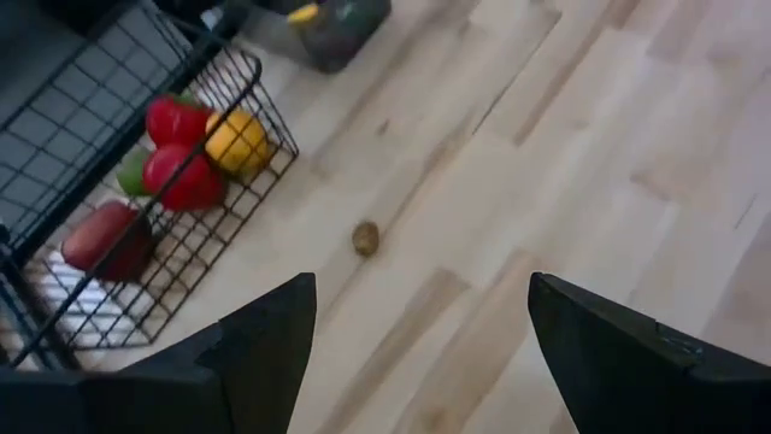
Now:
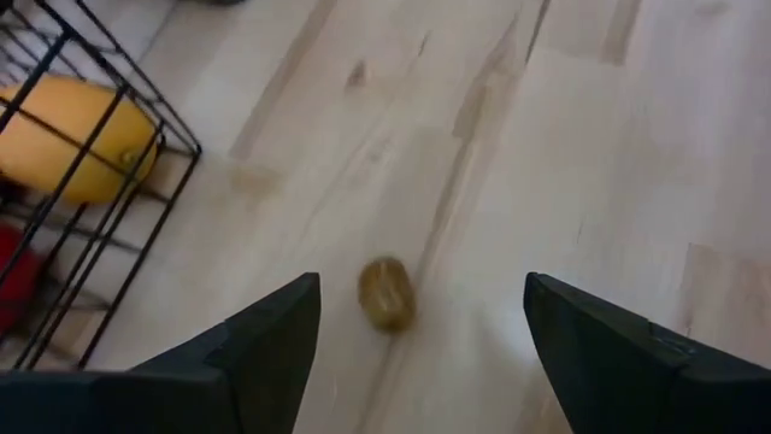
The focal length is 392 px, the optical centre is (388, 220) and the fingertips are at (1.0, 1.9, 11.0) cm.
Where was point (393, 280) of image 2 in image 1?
[368, 232]
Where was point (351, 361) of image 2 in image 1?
[341, 266]
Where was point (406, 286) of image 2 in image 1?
[374, 236]
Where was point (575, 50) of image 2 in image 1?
[499, 134]
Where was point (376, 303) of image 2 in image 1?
[358, 242]
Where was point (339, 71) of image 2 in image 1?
[375, 124]
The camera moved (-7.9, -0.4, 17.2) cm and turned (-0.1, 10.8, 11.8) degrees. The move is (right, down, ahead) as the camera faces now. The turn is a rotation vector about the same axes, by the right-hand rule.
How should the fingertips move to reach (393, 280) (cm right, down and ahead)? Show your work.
Match in image 1: (368, 232)
Lens distortion: small
Without the rotation = (368, 232) rotated by (0.1, -10.8, -11.8) degrees = (296, 243)
Shift in x = 296 - 393 = -97 px
Pixels from centre = 296 - 388 = -92 px
Depth = (focal length · move right - pixels from centre · move ahead) / shift = (392 · (-7.9) - (-92) · 17.2) / (-97) = (-3096.8 - (-1582.4)) / (-97) = -1514.4 / (-97) = 15.6 cm
Right of the camera = (x - centre x) · depth / focal length = (393 - 388) · 15.6 / 392 = 0.2 cm
Down from the camera = (y - centre y) · depth / focal length = (280 - 220) · 15.6 / 392 = 2.4 cm
Offset = (right, down, depth) - fingertips = (0.2, 2.4, 15.6) - (1.0, 1.9, 11.0) = (-0.8, 0.5, 4.6) cm
Between the fingers? no
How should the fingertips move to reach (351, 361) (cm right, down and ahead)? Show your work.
Match in image 1: (341, 266)
Lens distortion: small
Without the rotation = (341, 266) rotated by (0.1, -10.8, -11.8) degrees = (275, 284)
Shift in y = 284 - 361 = -77 px
Pixels from centre = 284 - 220 = 64 px
Depth = (focal length · move down - pixels from centre · move ahead) / shift = (392 · (-0.4) - 64 · 17.2) / (-77) = (-156.8 - 1100.8) / (-77) = -1257.6 / (-77) = 16.3 cm
Right of the camera = (x - centre x) · depth / focal length = (351 - 388) · 16.3 / 392 = -1.5 cm
Down from the camera = (y - centre y) · depth / focal length = (361 - 220) · 16.3 / 392 = 5.9 cm
Offset = (right, down, depth) - fingertips = (-1.5, 5.9, 16.3) - (1.0, 1.9, 11.0) = (-2.5, 4.0, 5.3) cm
Between the fingers? no
